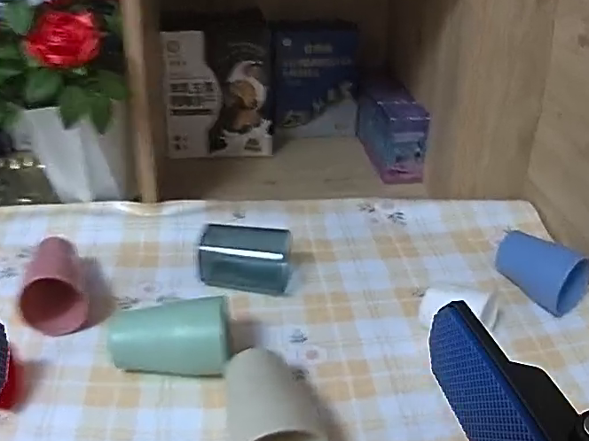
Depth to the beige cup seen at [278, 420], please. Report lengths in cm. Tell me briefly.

Around 35.7 cm.

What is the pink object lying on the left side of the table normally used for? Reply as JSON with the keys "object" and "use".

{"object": "cup", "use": "holding drinks"}

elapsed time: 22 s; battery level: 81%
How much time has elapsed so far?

So far, 22 seconds have elapsed.

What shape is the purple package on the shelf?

A rectangular box

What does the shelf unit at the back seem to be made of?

Light-coloured wood

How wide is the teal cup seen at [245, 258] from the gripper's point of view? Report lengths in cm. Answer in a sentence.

I'd estimate 9.8 cm.

